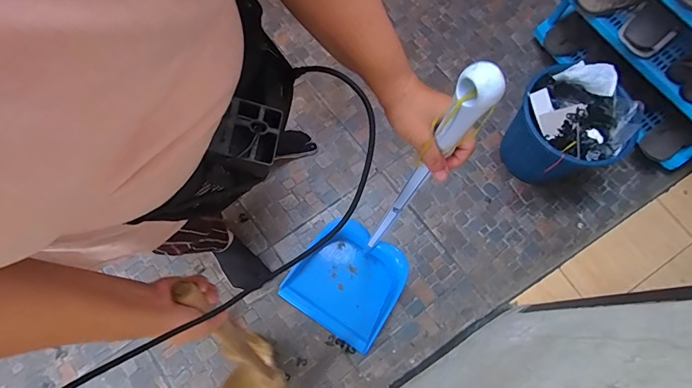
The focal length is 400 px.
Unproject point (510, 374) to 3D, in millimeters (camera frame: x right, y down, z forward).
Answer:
(251, 276, 608)

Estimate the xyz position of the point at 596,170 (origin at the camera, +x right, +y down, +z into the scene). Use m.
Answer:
(0.776, -0.074, 1.234)

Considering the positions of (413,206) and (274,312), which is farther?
(413,206)

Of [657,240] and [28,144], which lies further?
[657,240]

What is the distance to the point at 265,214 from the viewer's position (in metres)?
1.147

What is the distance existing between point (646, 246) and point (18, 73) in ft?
4.578

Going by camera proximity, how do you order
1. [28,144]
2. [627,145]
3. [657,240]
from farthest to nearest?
[657,240] → [627,145] → [28,144]

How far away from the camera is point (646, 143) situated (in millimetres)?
1231

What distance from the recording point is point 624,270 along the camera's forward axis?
43.01 inches

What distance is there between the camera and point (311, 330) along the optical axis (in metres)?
1.053

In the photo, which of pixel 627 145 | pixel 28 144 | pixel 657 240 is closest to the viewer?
pixel 28 144

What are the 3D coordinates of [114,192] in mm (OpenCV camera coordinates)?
(-148, -1, 255)

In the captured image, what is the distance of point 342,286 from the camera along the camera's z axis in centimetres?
107.8

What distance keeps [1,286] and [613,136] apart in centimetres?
122.7

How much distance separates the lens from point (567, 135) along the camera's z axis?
1018 millimetres

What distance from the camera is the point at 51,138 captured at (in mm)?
187

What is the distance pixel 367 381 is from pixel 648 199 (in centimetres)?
99.8

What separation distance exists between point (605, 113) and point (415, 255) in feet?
2.047

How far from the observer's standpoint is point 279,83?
1.379 ft

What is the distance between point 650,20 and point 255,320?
4.475 ft

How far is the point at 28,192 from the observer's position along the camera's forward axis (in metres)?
0.192

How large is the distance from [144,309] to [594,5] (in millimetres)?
1345

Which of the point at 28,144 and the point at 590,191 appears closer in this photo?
the point at 28,144
